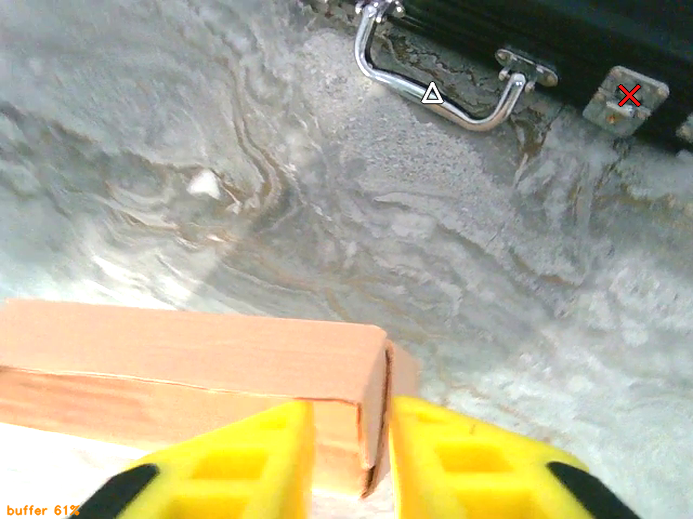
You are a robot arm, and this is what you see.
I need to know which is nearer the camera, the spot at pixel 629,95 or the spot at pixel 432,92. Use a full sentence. For the spot at pixel 629,95 versus the spot at pixel 432,92, closer to the camera is the spot at pixel 629,95.
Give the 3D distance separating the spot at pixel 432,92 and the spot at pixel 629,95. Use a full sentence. The distance from the spot at pixel 432,92 to the spot at pixel 629,95 is 9.9 cm.
